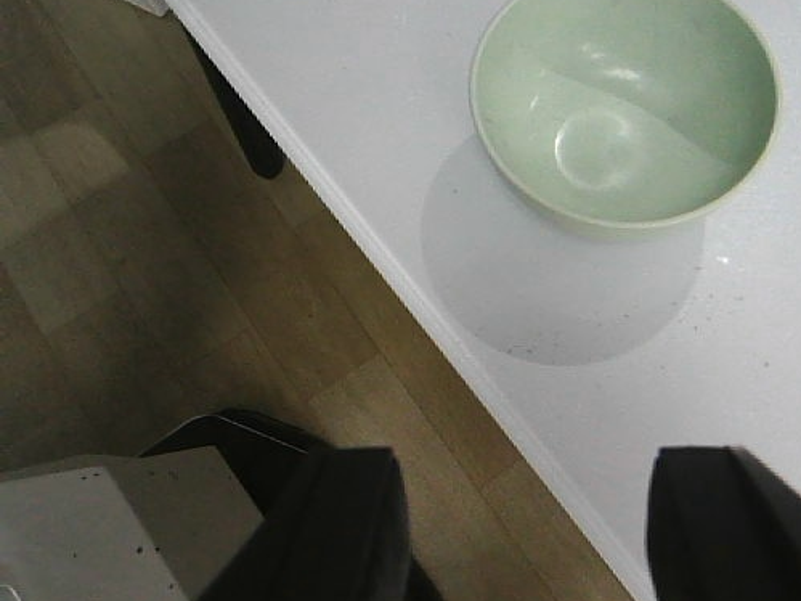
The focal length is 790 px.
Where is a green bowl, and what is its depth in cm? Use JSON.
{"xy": [626, 97], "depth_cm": 39.2}
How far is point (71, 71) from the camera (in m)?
1.36
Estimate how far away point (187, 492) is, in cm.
80.4
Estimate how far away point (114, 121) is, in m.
1.32
